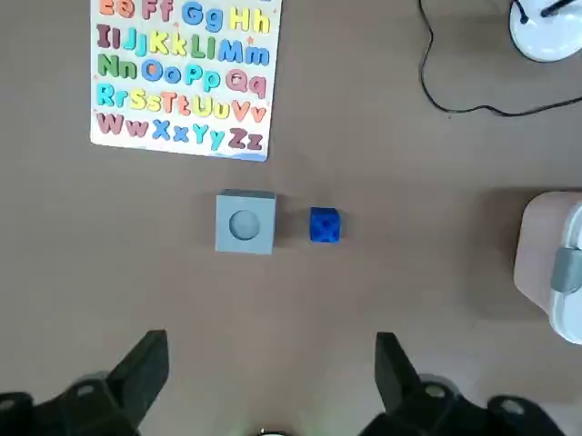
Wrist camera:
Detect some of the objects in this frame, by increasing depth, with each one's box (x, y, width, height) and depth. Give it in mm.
- white plastic container: [514, 192, 68, 152], 537 mm
- white round device: [509, 0, 73, 62], 557 mm
- dark blue cube: [310, 207, 31, 36], 557 mm
- light blue block: [216, 190, 60, 64], 558 mm
- white alphabet board: [91, 0, 191, 162], 573 mm

